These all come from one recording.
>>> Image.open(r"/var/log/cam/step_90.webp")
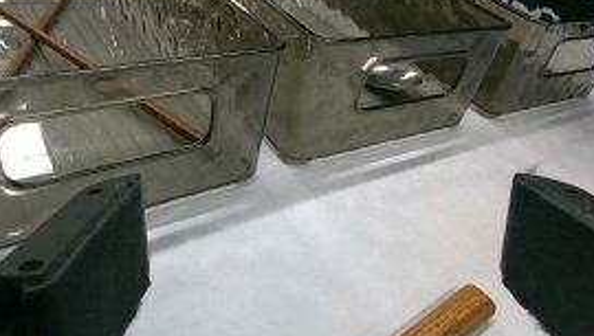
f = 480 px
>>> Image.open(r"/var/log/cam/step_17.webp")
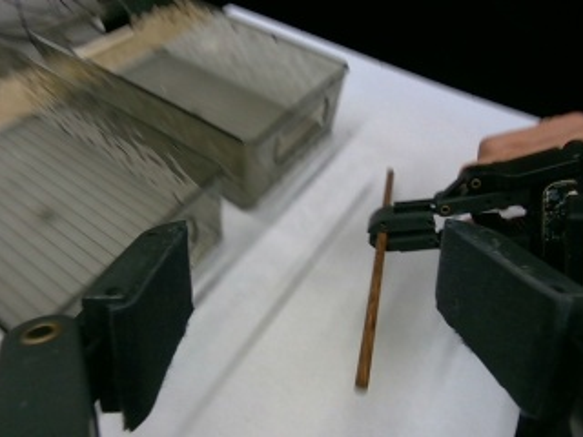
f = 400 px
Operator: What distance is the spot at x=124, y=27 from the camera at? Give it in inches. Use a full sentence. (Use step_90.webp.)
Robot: The camera's distance to the spot at x=124, y=27 comes out to 13.9 inches.
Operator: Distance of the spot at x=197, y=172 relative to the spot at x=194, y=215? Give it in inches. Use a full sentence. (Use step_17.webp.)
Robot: A string stretched from the spot at x=194, y=215 to the spot at x=197, y=172 would measure 1.6 inches.
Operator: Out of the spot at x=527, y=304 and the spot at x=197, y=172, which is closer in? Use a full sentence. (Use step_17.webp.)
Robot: Comparing how far the spot at x=527, y=304 and the spot at x=197, y=172 are from the camera, the nearer is the spot at x=527, y=304.
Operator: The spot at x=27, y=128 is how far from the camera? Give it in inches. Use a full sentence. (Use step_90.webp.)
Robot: The picture puts the spot at x=27, y=128 at a depth of 9.6 inches.
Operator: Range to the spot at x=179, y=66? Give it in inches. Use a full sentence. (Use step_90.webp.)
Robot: The spot at x=179, y=66 is at a depth of 7.1 inches.
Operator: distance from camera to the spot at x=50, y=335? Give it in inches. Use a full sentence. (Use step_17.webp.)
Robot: The spot at x=50, y=335 is at a depth of 2.5 inches.
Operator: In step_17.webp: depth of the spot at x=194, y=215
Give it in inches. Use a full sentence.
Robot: The range from the camera to the spot at x=194, y=215 is 10.3 inches.
